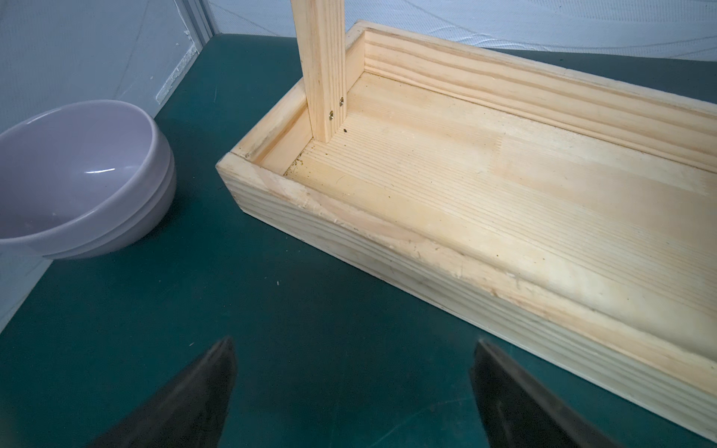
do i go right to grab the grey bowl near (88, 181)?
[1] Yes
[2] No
[2]
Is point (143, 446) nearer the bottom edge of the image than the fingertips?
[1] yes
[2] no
[1]
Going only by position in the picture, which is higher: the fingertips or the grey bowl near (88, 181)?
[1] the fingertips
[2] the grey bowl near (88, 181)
[2]
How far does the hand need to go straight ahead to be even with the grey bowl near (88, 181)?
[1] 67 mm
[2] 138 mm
[2]
